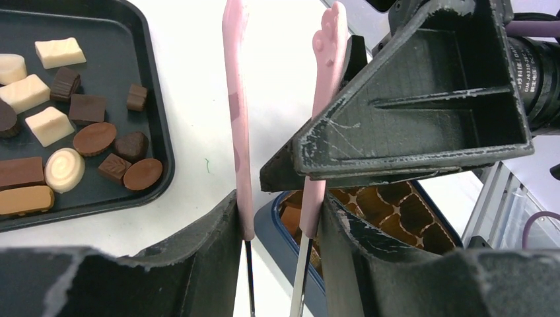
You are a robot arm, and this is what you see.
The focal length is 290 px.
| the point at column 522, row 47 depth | 14.3 cm |
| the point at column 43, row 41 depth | 26.8 cm |
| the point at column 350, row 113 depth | 10.0 cm |
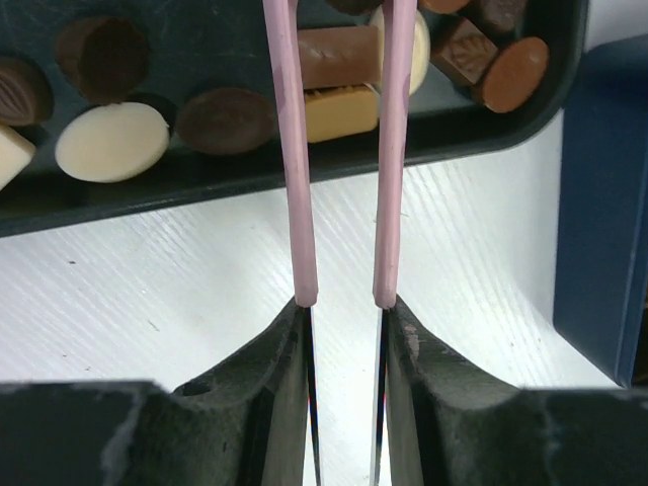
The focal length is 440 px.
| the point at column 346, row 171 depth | 17.9 cm |
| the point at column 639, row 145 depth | 17.5 cm |
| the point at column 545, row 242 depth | 24.6 cm |
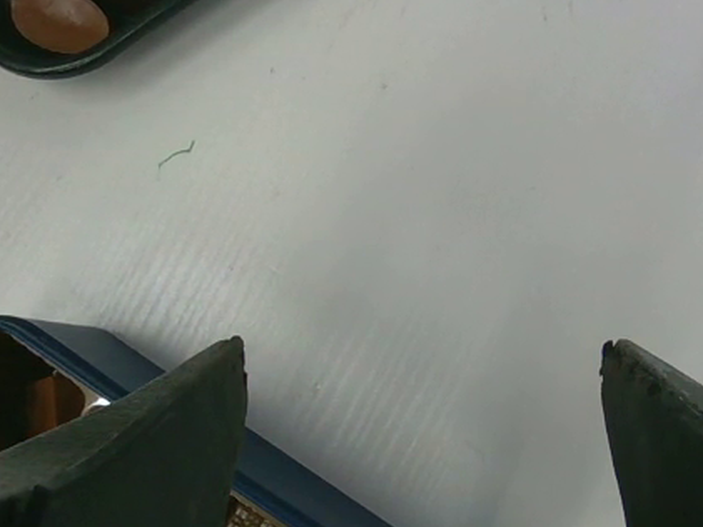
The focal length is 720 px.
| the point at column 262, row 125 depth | 28.5 cm |
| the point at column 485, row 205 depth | 26.8 cm |
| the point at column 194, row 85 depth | 29.1 cm |
